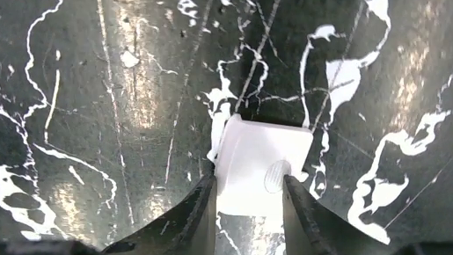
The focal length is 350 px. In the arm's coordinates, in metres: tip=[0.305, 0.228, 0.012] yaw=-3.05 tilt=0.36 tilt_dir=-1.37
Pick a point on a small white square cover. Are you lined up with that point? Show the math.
Small white square cover: pixel (261, 163)
Spot straight below the gripper: (252, 177)
Error right in the image: about 0.005 m
Error up in the image: about 0.008 m
Image right, in the arm's axes = (cos(yaw), sin(yaw)) = (cos(-3.05), sin(-3.05)) = (-0.996, -0.091)
Image up, in the arm's axes = (-sin(yaw), cos(yaw)) = (0.091, -0.996)
Move = error right * image right + error up * image up = 0.005 * (-0.996, -0.091) + 0.008 * (0.091, -0.996) = (-0.004, -0.008) m
Target = tip + move = (0.305, 0.228) + (-0.004, -0.008) = (0.301, 0.220) m
Distance to move = sqrt((-0.004)^2 + (-0.008)^2) = 0.009 m
Lined up (within 0.02 m)? 0.009 < 0.02, so yes
